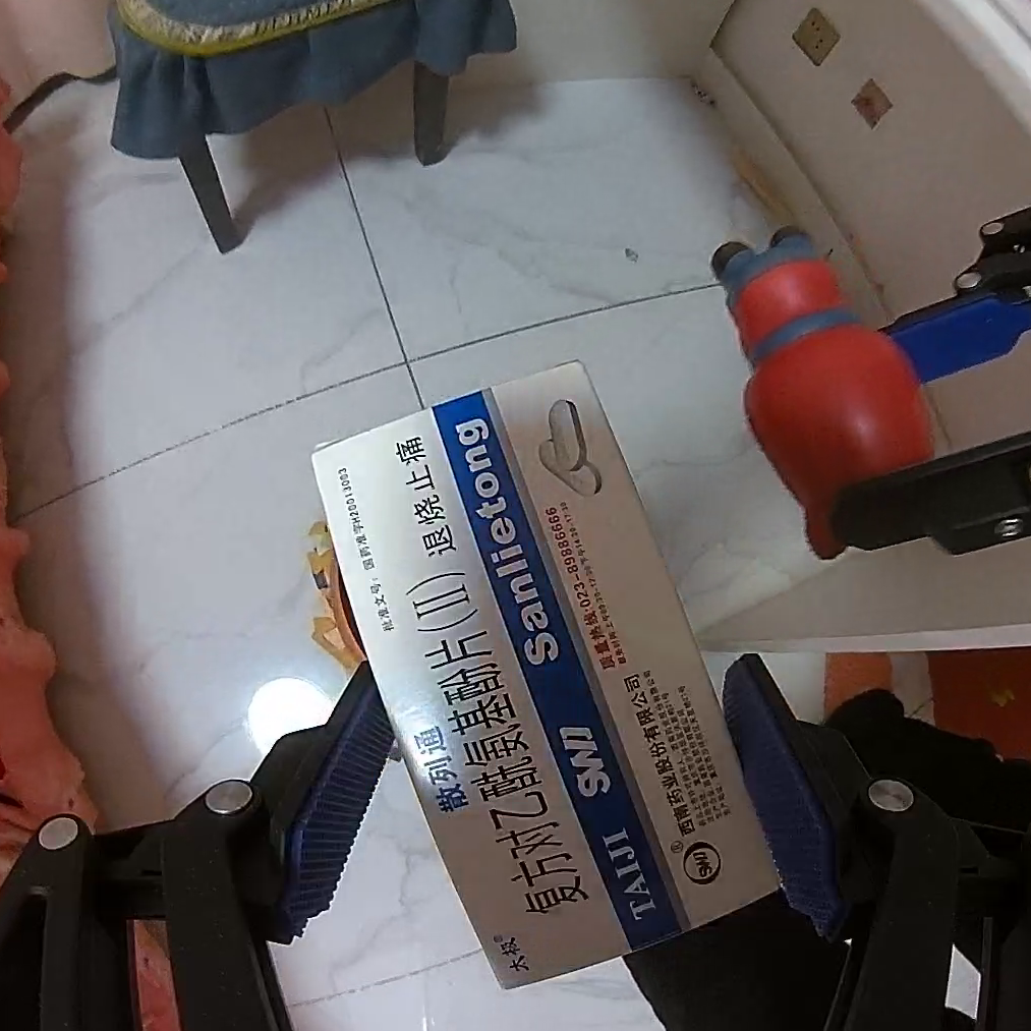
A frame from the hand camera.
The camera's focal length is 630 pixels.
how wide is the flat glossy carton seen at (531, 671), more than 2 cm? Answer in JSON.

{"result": true}

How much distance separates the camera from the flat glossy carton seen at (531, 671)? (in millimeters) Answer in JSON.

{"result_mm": 102}

